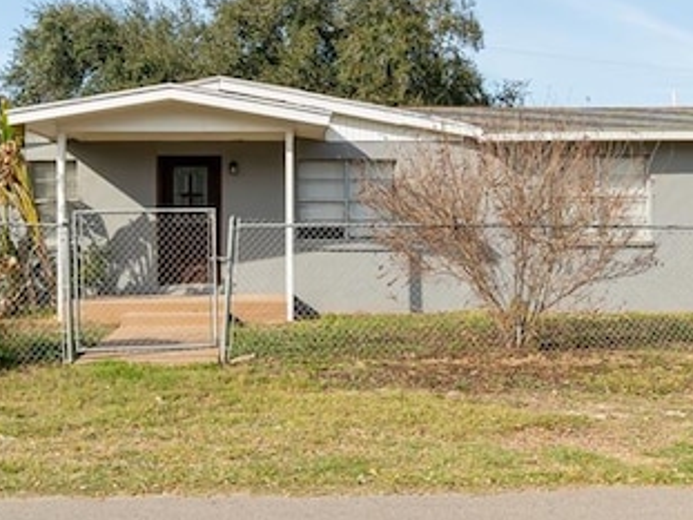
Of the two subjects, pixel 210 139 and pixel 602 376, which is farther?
pixel 210 139

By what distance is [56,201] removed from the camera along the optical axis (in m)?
13.7

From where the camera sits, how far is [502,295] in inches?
384

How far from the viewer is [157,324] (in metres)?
11.5

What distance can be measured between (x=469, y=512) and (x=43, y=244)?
10465 millimetres

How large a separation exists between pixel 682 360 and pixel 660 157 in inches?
212

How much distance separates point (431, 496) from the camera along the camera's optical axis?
16.4ft

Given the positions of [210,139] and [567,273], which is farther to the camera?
[210,139]

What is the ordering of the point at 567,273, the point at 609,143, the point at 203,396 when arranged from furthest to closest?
the point at 609,143 → the point at 567,273 → the point at 203,396

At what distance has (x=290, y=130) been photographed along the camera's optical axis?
41.1ft

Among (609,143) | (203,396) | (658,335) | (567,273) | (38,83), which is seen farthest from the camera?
(38,83)

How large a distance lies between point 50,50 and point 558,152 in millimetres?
24476

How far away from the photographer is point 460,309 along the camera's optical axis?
44.1 ft

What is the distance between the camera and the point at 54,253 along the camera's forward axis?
45.8 feet

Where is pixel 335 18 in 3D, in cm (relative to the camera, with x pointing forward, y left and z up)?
(3005, 39, 839)

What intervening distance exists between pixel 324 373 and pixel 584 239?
3.03m

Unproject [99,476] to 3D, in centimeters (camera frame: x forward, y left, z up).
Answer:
(530, 148, -128)

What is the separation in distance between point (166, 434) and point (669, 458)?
338cm

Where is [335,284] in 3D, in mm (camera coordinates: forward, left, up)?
(13641, 177, -364)

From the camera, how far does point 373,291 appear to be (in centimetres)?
1363

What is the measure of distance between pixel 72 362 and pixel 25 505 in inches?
167

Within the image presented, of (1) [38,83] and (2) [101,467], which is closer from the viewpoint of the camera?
(2) [101,467]

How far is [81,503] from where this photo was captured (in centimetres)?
487
